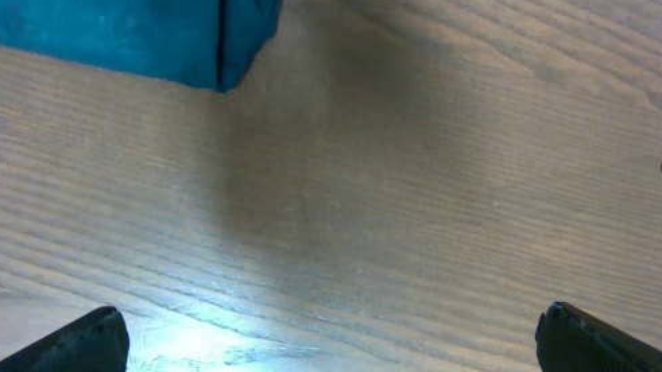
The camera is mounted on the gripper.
Does the spot at pixel (596, 185) appear closer to the camera than the spot at pixel (91, 281) in this picture? True or false?
False
What is the distance between the camera and the spot at pixel (96, 76)? No need to be exact.
23 centimetres
What's the distance from my viewpoint to the spot at pixel (403, 99)? No need to be exact.
25 centimetres
Distance of the spot at pixel (457, 152) from the lens? No need to be exact.
26 centimetres
Range to the spot at pixel (464, 220)? No need to be exact.
25 centimetres
